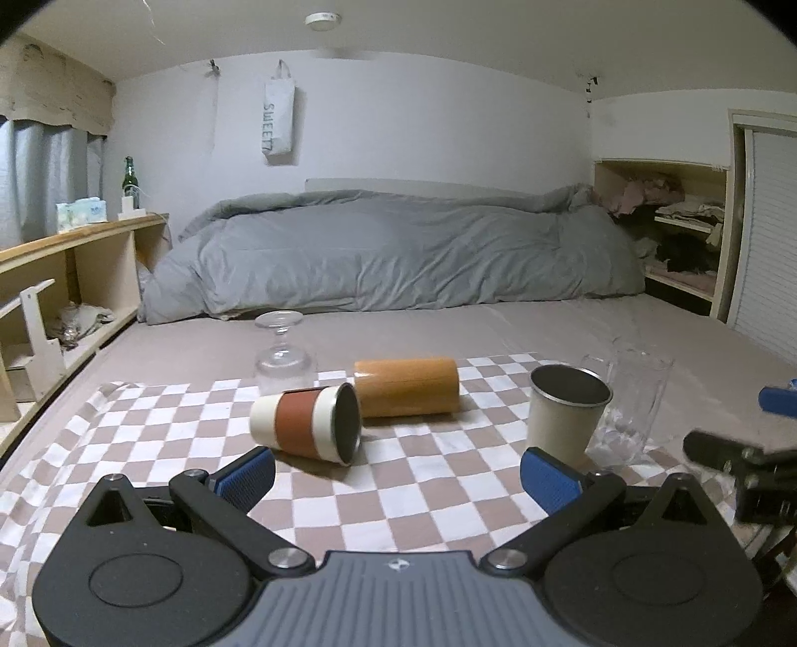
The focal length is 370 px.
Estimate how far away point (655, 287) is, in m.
1.38
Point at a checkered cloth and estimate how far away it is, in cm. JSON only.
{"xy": [409, 498], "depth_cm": 33.0}
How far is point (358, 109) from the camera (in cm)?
119.9
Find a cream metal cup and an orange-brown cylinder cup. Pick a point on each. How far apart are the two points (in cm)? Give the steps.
Cream metal cup: at (566, 413), depth ≈ 29.6 cm
Orange-brown cylinder cup: at (406, 387), depth ≈ 42.7 cm
Gap across the image ≈ 13.6 cm
Depth gap = 42.7 - 29.6 = 13.1 cm
Straight-line distance = √(gap across the image² + depth gap²) = √(13.6² + 13.1²) = 18.9 cm
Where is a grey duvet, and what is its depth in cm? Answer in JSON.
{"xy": [399, 259], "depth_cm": 112.6}
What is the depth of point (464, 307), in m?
1.15
